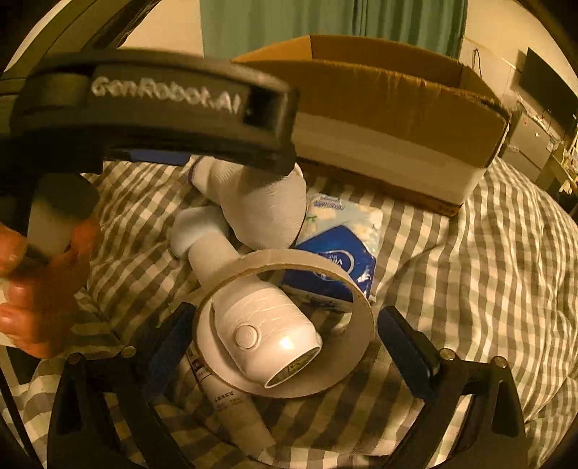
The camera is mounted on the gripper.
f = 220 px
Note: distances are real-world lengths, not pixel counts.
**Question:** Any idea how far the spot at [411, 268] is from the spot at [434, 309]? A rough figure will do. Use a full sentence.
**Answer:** The segment joining the spot at [411, 268] and the spot at [434, 309] has a length of 4 cm.

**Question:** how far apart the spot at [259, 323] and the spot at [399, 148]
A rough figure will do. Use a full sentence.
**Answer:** The distance separating the spot at [259, 323] and the spot at [399, 148] is roughly 14 cm.

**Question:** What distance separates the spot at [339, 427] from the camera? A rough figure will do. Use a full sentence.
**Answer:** The spot at [339, 427] appears at a camera distance of 8 cm.

